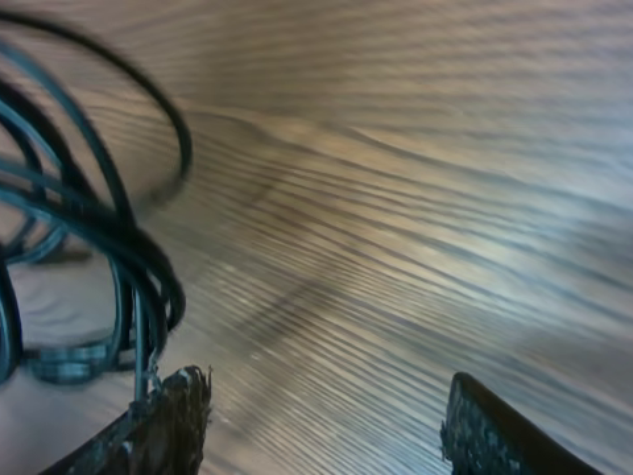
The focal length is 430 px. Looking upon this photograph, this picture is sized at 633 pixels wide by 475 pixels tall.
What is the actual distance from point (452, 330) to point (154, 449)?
0.124m

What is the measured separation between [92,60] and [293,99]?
0.211 m

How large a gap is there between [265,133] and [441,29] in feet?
0.324

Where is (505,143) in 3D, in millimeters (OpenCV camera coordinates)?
(70, -35, 156)

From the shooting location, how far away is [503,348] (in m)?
0.152

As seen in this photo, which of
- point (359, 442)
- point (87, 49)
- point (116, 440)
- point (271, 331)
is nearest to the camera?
point (116, 440)

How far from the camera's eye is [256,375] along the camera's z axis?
22.0 cm

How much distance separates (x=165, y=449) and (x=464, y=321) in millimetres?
122

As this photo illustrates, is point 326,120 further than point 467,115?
Yes

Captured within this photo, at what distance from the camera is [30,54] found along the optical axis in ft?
1.312

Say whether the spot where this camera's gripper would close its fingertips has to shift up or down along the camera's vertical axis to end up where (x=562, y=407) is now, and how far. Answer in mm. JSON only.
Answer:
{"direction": "down", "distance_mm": 23}

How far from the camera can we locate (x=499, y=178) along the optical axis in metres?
0.156

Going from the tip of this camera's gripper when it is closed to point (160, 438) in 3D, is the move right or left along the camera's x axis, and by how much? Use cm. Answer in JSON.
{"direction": "left", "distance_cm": 2.8}

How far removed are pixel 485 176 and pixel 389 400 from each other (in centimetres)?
9.8

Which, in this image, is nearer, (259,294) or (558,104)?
(558,104)

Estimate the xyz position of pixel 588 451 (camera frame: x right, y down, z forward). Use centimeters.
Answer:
(8.9, 7.0, 13.5)

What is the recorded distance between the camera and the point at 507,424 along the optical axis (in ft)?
0.222

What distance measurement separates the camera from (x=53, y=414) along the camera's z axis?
1.105ft

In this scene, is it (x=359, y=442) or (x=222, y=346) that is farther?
(x=222, y=346)

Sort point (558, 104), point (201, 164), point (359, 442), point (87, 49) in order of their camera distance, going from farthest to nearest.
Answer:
point (87, 49)
point (201, 164)
point (359, 442)
point (558, 104)

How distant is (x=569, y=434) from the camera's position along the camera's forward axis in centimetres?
13.9

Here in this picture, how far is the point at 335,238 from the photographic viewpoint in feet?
0.645

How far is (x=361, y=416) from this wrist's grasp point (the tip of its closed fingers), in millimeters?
100

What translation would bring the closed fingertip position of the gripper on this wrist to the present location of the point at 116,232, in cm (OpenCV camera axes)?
(-5.7, -3.6, 2.2)

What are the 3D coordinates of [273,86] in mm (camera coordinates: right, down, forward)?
(-22, -79, 224)

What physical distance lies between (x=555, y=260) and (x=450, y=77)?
3.23 inches

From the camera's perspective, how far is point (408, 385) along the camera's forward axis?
6.78 inches
